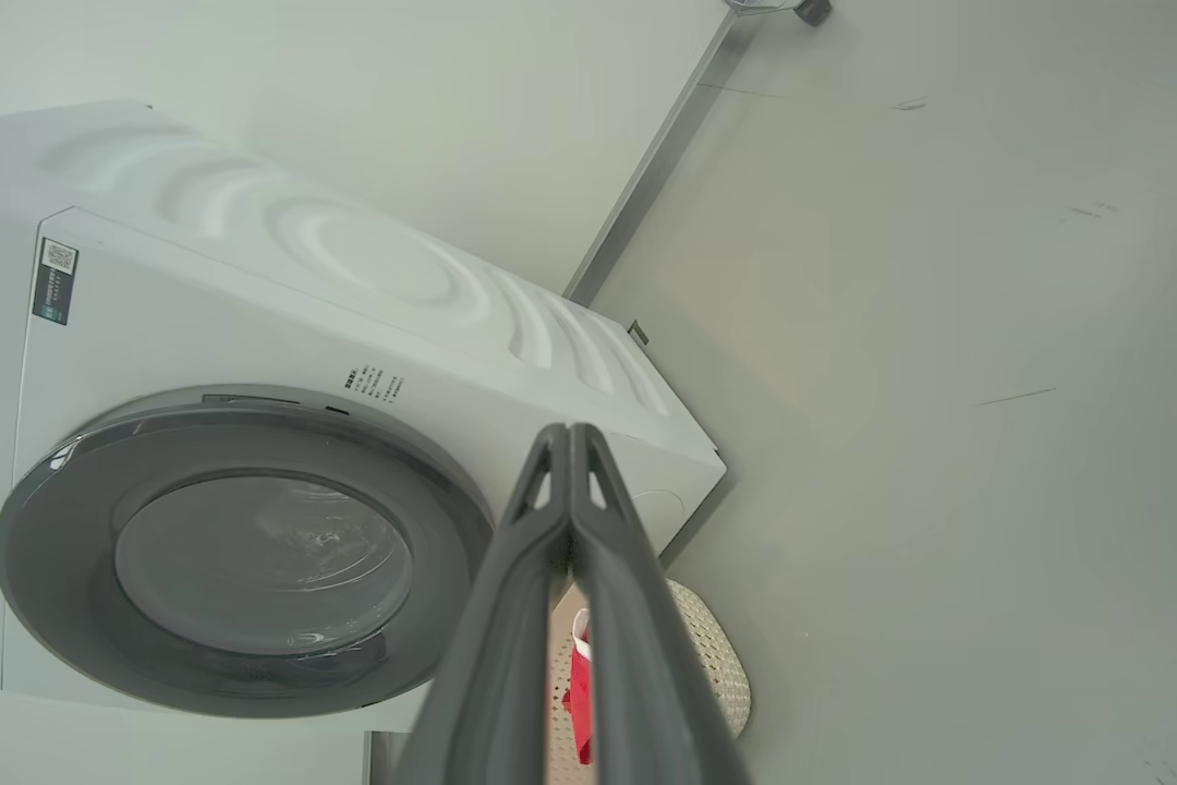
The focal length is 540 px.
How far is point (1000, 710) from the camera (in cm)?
36.0
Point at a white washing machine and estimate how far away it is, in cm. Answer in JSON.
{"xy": [214, 390], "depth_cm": 47.1}
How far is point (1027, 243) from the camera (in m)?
0.458
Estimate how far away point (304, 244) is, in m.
0.579
